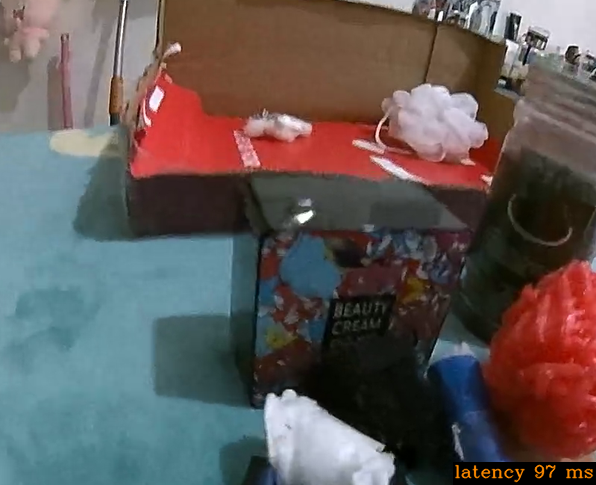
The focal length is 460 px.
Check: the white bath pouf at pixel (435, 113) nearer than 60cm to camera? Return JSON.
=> {"result": true}
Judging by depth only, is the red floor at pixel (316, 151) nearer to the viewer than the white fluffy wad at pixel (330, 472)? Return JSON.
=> {"result": false}
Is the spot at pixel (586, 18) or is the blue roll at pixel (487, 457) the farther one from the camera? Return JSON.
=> {"result": "spot at pixel (586, 18)"}
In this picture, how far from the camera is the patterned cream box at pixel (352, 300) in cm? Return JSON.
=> {"result_cm": 13.6}
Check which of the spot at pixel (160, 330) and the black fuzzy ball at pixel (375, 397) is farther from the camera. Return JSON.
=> {"result": "spot at pixel (160, 330)"}
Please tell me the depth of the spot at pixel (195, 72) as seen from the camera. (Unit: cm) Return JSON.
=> {"result_cm": 43.7}
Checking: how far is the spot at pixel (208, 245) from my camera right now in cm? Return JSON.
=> {"result_cm": 23.8}
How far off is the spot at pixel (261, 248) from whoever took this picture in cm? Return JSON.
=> {"result_cm": 12.0}
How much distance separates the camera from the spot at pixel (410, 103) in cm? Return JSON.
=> {"result_cm": 43.2}
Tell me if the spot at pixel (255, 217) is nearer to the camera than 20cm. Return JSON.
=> {"result": true}
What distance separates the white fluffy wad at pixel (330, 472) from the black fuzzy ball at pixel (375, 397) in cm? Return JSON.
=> {"result_cm": 2.9}
